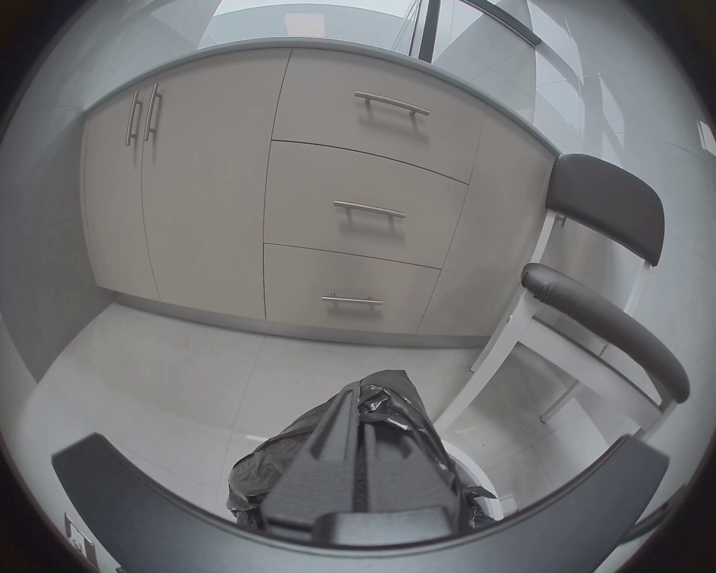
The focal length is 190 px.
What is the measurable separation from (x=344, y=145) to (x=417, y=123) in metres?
0.164

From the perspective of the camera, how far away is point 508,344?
230 mm

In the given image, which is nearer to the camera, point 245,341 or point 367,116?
point 367,116

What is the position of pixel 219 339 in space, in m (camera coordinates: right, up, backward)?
(-0.449, -0.169, -0.530)

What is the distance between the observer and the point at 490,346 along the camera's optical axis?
56.1cm

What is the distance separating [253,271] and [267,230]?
0.112 meters

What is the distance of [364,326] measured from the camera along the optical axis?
21.81 inches

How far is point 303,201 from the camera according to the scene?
37.9 cm

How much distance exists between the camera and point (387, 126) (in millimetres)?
319

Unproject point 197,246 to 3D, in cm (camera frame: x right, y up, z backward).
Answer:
(-40.0, 10.2, -38.8)

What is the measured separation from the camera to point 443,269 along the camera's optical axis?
19.33 inches

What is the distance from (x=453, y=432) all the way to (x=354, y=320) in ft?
1.373

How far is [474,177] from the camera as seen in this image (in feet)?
1.244

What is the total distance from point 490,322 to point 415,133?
63.8 cm

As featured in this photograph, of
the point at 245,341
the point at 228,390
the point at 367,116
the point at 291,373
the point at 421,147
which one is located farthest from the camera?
the point at 245,341

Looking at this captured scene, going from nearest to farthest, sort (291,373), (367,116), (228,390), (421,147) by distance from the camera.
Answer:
(367,116), (421,147), (228,390), (291,373)

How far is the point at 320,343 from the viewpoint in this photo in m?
0.630

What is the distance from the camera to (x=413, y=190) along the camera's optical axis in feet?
1.274

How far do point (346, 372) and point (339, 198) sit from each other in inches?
18.47

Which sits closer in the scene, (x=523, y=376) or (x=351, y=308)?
(x=351, y=308)

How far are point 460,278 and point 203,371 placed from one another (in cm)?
76.9

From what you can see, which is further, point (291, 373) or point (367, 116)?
point (291, 373)

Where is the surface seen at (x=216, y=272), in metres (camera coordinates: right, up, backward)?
(-0.362, 0.037, -0.428)
